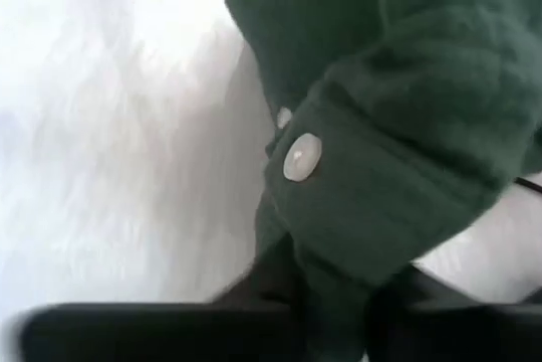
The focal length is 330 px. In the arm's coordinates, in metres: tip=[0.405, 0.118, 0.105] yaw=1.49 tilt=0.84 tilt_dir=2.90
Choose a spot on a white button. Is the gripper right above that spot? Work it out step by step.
White button: at (302, 159)
Spot straight below the gripper: (322, 238)
Error right in the picture: about -0.014 m
Error up in the picture: about 0.010 m
Picture right, in the arm's axes = (cos(yaw), sin(yaw)) = (cos(1.49), sin(1.49)) = (0.081, 0.997)
Picture up, in the arm's axes = (-sin(yaw), cos(yaw)) = (-0.997, 0.081)
Move = error right * picture right + error up * picture up = -0.014 * (0.081, 0.997) + 0.010 * (-0.997, 0.081) = (-0.011, -0.013) m
Goal = tip + move = (0.405, 0.118) + (-0.011, -0.013) = (0.394, 0.105) m
Length of the move = sqrt((-0.011)^2 + (-0.013)^2) = 0.017 m
Lined up (within 0.02 m)? 0.017 < 0.02, so yes
